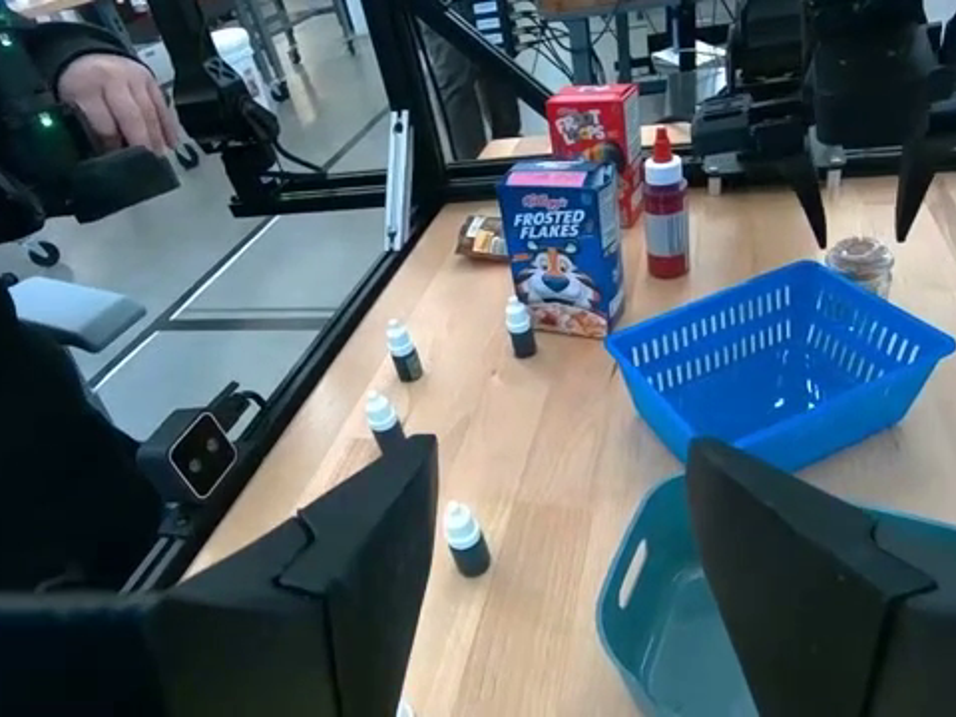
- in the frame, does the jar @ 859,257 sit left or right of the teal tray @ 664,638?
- Right.
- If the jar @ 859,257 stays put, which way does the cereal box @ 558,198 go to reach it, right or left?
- Right.
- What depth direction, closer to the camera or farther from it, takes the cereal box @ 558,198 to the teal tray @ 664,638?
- Closer.
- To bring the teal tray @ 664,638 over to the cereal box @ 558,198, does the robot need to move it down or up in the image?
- Up.
